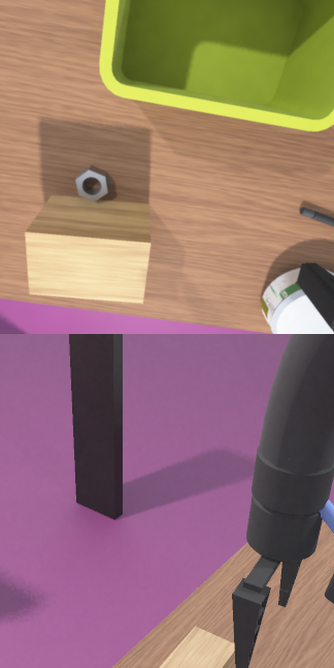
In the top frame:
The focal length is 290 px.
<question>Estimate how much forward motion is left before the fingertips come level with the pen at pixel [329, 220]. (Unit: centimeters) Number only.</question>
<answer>16.4</answer>
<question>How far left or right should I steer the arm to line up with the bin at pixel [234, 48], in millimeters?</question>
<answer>69 to the right</answer>
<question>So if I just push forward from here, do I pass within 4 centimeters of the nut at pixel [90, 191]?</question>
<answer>no</answer>
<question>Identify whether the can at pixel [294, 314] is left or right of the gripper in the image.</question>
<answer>right</answer>
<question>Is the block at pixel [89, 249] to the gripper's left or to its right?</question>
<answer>left</answer>
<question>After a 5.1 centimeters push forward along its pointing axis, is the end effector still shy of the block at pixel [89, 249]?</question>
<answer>yes</answer>
